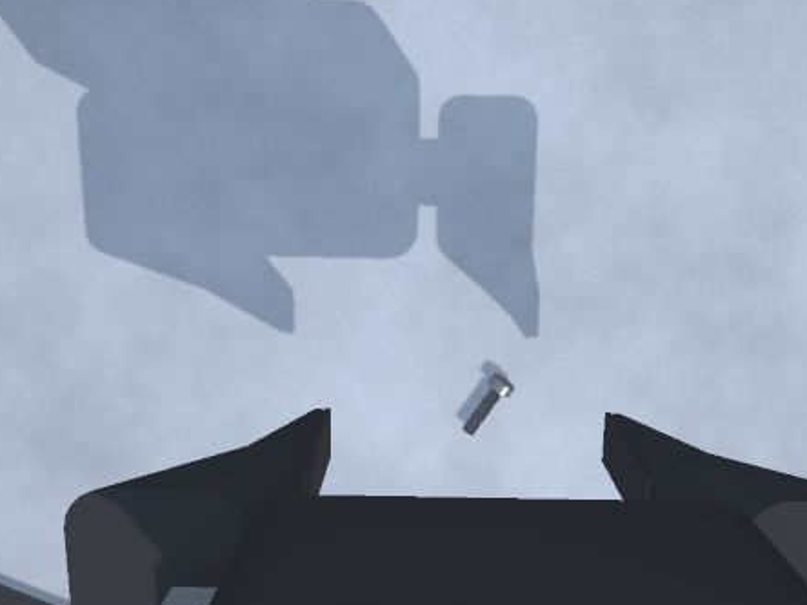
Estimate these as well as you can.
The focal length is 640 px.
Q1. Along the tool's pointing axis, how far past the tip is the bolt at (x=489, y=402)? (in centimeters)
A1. ~2.9 cm

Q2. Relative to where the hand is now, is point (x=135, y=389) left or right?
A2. Left

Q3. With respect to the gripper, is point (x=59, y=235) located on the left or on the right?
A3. Left

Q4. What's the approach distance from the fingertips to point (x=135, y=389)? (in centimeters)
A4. ~3.5 cm

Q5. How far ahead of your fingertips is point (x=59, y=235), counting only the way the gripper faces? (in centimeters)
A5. ~3.5 cm

